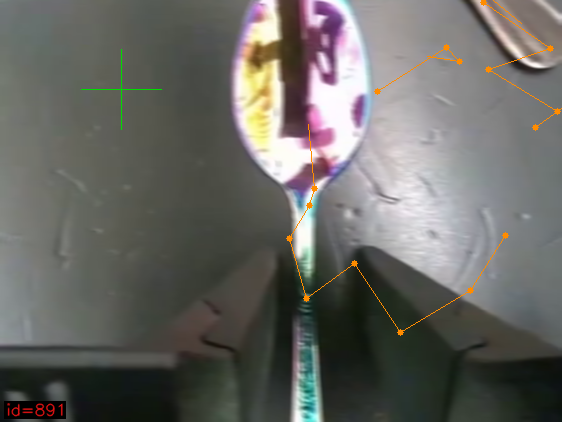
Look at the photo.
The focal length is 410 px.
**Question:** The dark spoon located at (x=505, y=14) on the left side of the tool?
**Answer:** no

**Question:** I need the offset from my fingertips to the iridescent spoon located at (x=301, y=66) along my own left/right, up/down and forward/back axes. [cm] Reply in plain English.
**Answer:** Approximately 0.6 cm to the left, 5.0 cm up and 0.1 cm back.

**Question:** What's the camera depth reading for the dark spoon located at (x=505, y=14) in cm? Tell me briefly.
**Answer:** 9.0 cm from the camera.

